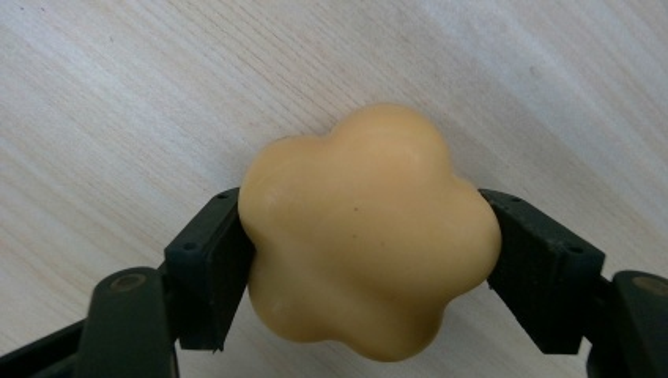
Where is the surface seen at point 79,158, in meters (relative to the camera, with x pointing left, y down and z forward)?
(0.084, -0.010, 0.113)

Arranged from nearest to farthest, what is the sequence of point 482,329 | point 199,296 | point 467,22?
point 199,296
point 467,22
point 482,329

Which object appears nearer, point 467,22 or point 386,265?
point 386,265

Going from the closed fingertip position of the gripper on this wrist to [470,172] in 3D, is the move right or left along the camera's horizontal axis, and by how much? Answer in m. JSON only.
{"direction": "right", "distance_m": 0.035}

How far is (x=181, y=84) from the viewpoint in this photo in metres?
0.107

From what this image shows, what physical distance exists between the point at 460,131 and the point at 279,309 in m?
0.076

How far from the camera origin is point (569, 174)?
110mm

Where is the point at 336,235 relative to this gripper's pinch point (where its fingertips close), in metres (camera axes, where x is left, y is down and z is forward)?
(0.008, 0.003, -0.040)

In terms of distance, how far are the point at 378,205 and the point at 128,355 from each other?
0.161ft

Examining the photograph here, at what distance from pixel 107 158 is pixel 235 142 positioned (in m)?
0.043

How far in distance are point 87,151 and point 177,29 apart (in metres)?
0.050

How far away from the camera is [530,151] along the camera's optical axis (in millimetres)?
109

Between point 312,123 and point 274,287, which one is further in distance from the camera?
point 312,123

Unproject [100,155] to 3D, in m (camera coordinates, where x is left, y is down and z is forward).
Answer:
(0.077, -0.011, 0.112)

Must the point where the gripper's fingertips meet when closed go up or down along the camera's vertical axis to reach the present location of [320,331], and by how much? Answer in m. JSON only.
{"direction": "down", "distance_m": 0.027}

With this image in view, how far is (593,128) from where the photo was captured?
10.7 centimetres

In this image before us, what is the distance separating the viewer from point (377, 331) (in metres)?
0.077

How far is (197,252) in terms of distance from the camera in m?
0.066

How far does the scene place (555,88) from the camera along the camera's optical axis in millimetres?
104

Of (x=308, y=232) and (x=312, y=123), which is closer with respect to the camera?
(x=308, y=232)

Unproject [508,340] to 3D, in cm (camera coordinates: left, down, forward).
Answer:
(-6.3, 5.5, 12.3)

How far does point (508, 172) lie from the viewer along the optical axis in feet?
0.362

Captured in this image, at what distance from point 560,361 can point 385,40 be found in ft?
0.418

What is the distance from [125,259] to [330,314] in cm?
8.4

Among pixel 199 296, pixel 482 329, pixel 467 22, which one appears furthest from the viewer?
pixel 482 329

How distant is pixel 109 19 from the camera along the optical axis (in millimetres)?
103

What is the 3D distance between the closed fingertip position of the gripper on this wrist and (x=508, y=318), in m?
0.067
